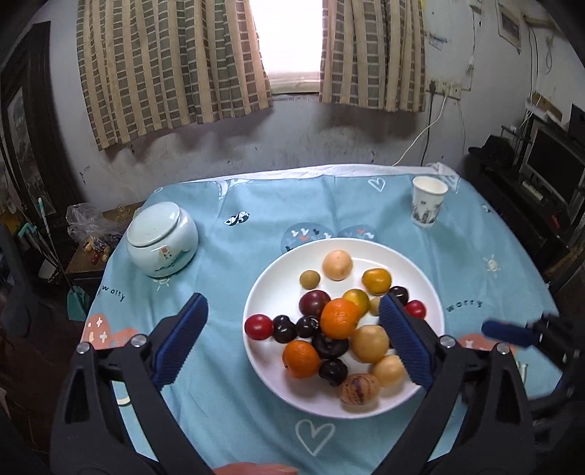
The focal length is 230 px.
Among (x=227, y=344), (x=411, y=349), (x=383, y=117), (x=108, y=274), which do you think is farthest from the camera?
(x=383, y=117)

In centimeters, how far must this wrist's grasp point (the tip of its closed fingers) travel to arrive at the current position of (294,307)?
17.4

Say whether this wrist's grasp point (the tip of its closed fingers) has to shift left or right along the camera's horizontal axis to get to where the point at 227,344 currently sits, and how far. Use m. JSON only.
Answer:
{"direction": "left", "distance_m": 0.083}

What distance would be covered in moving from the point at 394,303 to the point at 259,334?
0.178 m

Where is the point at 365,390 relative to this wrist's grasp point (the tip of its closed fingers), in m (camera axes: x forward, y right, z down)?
(0.038, 0.071, 0.118)

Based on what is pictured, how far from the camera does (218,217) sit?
441 millimetres

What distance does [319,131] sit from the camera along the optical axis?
3.036 ft

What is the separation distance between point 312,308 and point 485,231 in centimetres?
41.0

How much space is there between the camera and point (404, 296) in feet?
0.856

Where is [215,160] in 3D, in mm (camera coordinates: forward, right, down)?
(978, -363, -337)

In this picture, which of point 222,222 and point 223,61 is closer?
point 222,222

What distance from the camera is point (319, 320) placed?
0.781 feet

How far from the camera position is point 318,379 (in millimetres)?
215

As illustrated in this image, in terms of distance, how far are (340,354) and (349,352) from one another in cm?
2.0

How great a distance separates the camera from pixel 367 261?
0.330 m

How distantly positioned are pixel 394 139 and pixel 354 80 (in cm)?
39.6

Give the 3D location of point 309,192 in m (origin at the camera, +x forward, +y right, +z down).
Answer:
(0.482, 0.036, -0.086)

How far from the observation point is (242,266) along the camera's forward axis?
34.9 cm

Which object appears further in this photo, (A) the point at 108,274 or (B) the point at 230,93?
(B) the point at 230,93

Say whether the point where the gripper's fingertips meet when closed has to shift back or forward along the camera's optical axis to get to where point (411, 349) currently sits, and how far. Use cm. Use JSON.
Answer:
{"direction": "back", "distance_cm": 5.6}

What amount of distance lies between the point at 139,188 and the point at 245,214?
37.90 inches

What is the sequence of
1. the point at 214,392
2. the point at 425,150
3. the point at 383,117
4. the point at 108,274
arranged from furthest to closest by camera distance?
the point at 425,150
the point at 383,117
the point at 108,274
the point at 214,392

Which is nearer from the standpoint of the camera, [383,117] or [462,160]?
[383,117]

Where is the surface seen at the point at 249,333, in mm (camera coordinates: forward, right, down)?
(231, -48, 115)

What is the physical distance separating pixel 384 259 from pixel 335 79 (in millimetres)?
702

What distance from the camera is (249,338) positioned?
0.235 metres

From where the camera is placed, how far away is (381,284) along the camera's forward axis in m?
0.276
